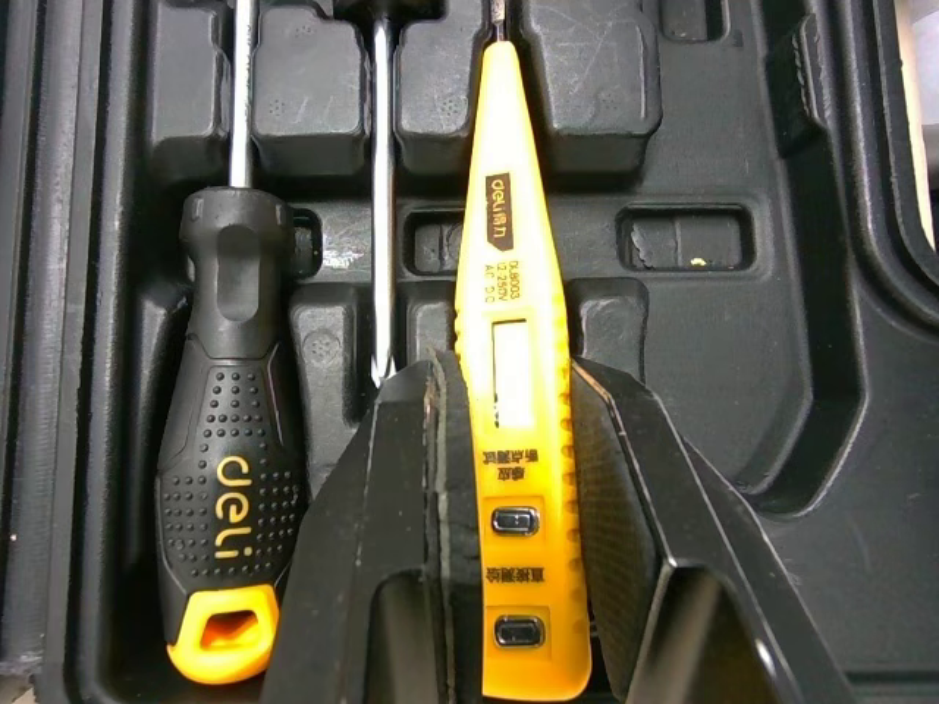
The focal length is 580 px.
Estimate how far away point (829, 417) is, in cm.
11.0
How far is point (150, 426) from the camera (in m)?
0.102
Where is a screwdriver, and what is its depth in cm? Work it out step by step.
Position in the image: (514, 352)
Edge pixels: (458, 355), (566, 347)
Apparent span = √((566 - 458)² + (355 - 347)²) = 108 px
Actual span ≈ 1.8 cm
Distance from the camera = focal length · actual span / apparent span = 580 · 1.8 / 108 = 9.7 cm
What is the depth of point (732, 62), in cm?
12.3
